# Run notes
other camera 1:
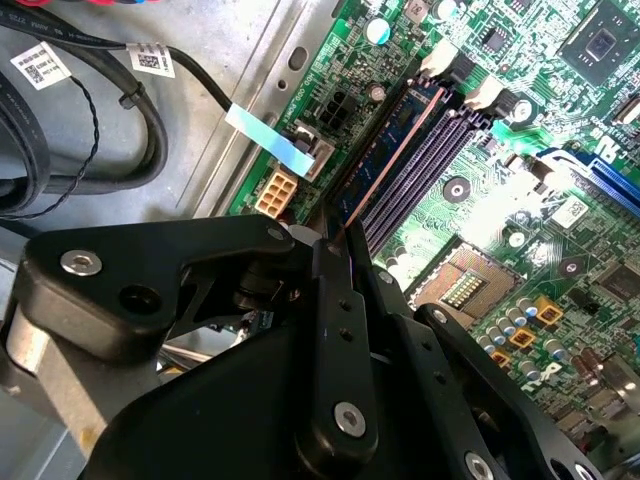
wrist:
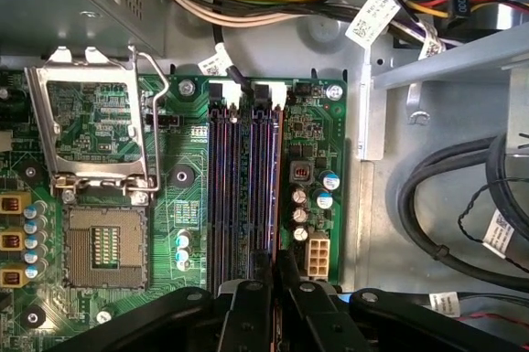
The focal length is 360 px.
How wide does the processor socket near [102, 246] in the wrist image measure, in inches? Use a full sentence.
To grasp the processor socket near [102, 246] in the wrist image, the gripper must open about 1.6 inches.
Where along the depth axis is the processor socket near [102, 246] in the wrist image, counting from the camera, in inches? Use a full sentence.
The processor socket near [102, 246] in the wrist image appears at a camera distance of 7.1 inches.
